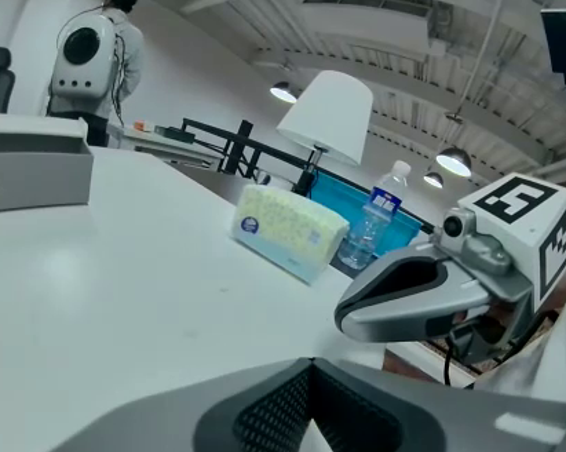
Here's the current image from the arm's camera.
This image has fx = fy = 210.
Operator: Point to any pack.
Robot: (x=292, y=232)
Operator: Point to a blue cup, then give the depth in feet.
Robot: I'd need a view that shows the blue cup, and this one doesn't.
